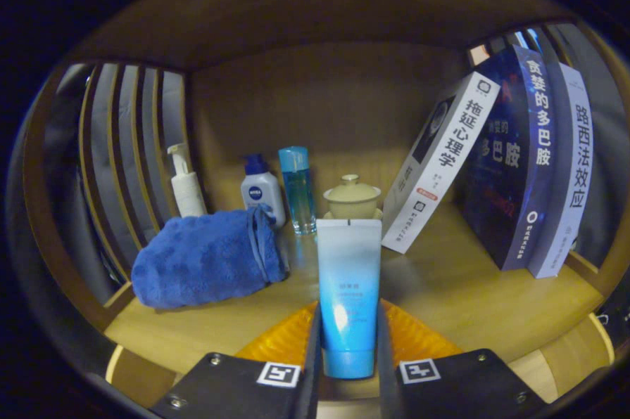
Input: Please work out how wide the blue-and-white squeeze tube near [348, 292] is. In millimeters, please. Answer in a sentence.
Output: My estimate is 33 mm.
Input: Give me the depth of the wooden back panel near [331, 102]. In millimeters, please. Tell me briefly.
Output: Close to 343 mm.
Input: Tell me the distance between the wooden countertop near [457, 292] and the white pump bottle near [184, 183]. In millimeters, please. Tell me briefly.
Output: Best guess: 391 mm.
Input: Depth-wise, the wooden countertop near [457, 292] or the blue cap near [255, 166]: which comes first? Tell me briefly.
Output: The wooden countertop.
